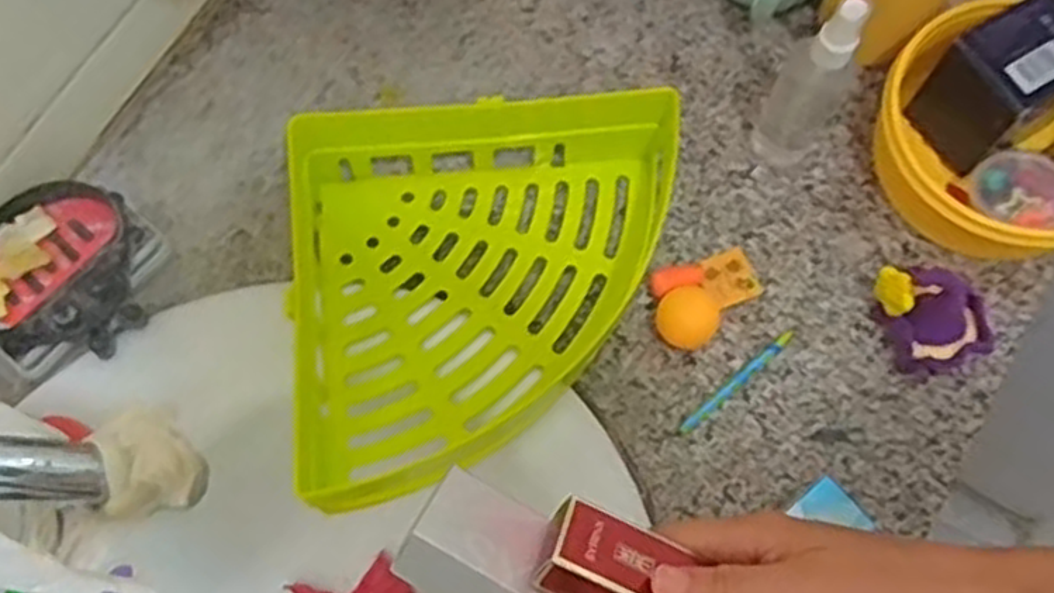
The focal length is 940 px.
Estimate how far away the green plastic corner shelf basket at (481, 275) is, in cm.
57.4
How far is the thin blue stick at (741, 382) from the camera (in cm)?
59.0
